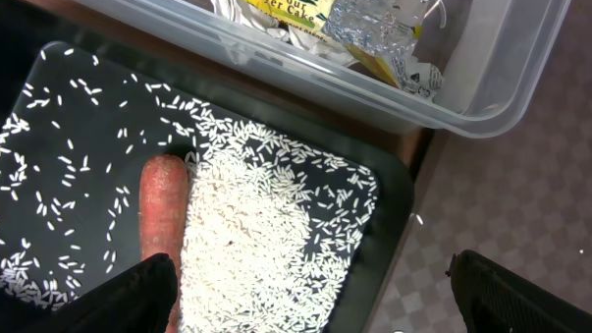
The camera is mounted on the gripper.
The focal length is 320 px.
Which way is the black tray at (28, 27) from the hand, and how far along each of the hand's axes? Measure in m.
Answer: Left 0.183 m / up 0.057 m / forward 0.150 m.
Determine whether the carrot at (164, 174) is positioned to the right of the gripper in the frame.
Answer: No.
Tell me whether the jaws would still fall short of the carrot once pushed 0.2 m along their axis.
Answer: No.
